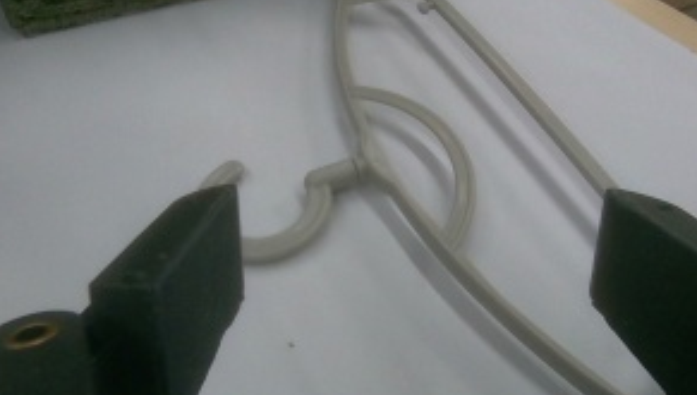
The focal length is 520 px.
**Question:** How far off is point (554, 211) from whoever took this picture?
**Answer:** 0.263 m.

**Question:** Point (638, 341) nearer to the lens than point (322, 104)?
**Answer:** Yes.

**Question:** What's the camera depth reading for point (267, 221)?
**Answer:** 0.248 m.

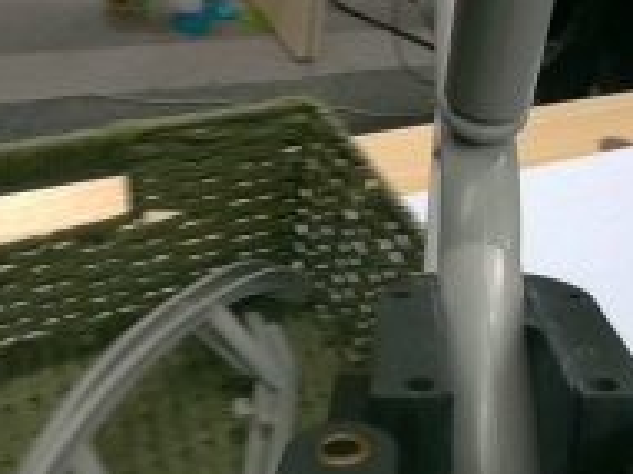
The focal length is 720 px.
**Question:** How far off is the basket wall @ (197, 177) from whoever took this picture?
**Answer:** 0.350 m.

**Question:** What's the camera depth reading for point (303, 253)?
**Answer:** 0.394 m.

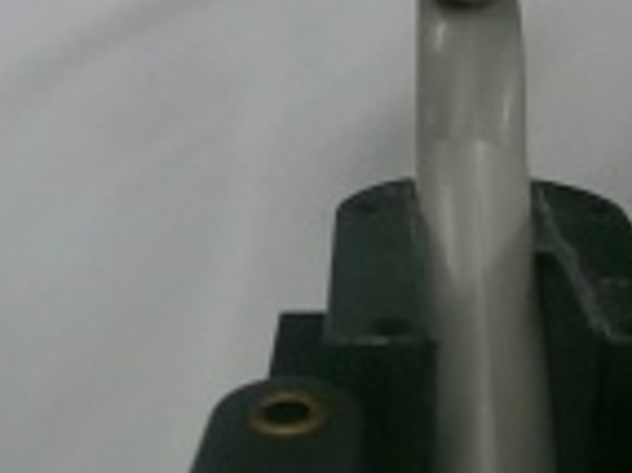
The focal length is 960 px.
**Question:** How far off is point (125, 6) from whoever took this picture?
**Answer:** 0.372 m.

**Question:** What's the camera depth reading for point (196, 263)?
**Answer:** 0.303 m.

